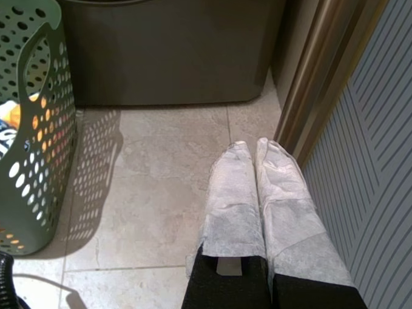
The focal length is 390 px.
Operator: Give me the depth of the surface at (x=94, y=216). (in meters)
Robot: 0.772 meters
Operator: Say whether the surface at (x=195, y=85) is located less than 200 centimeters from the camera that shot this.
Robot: Yes
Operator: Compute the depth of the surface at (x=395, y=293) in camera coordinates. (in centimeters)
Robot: 31.0 centimeters
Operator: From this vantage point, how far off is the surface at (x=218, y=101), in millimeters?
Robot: 929 millimeters
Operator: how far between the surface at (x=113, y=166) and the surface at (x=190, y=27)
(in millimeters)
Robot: 327 millimeters
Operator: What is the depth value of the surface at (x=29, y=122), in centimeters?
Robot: 54.3 centimeters
